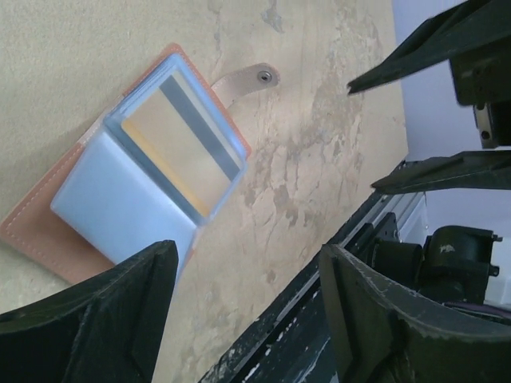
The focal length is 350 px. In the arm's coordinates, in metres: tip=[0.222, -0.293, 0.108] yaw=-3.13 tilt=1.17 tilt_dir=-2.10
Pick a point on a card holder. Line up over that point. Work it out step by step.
Card holder: pixel (33, 229)
Going straight down, the gripper lands at: (127, 238)
Offset right in the image ≈ -0.051 m
Offset up in the image ≈ 0.007 m
Image right, in the arm's axes = (cos(yaw), sin(yaw)) = (cos(-3.13), sin(-3.13)) = (-1.000, -0.012)
Image up, in the arm's axes = (-sin(yaw), cos(yaw)) = (0.012, -1.000)
Move = offset right × image right + offset up × image up = -0.051 × (-1.000, -0.012) + 0.007 × (0.012, -1.000) = (0.051, -0.006) m
Goal = tip + move = (0.222, -0.293) + (0.051, -0.006) = (0.273, -0.299) m
Distance to move = √(0.051² + (-0.006)²) = 0.051 m
Lined up already (within 0.02 m)? 0.051 ≥ 0.02, so no
